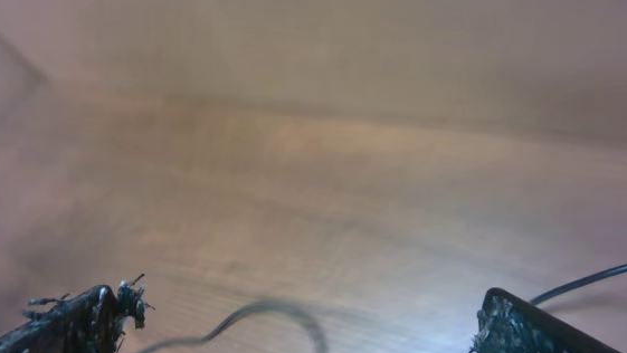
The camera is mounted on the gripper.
Identify whichever of the spot at (x=493, y=283) and the spot at (x=359, y=191) lies farther from the camera.

the spot at (x=359, y=191)

How far is the spot at (x=357, y=94) away from the spot at (x=359, y=191)? Write numbers in words.

fourteen centimetres

The spot at (x=579, y=230) and the spot at (x=48, y=272): which one is nearer to the camera?

the spot at (x=579, y=230)

quick check: the spot at (x=506, y=200) or the spot at (x=144, y=234) closer to cam?

the spot at (x=506, y=200)

how far is it the spot at (x=506, y=200) to the spot at (x=579, y=230)
Write numbers in words.

seven centimetres

How far from the camera would you say the spot at (x=357, y=94) is? Write numbers in words.

forty-nine centimetres

What distance is there between the spot at (x=144, y=234) and the spot at (x=493, y=283)? Write numbers in words.

forty-four centimetres

